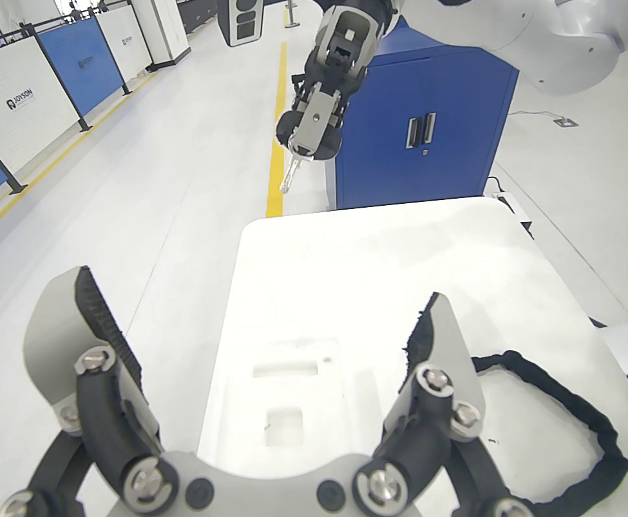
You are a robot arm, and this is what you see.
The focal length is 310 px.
Q: What's the depth to the surface at (279, 172)? [feet] Number only.
A: 7.1
Q: Am I right that the lock at (581, 416) is closer to the camera than the blue cabinet at (420, 126), or not?
A: Yes
Q: Compute the depth of the tray at (337, 396) in camera coordinates. [feet] Number only.
A: 1.4
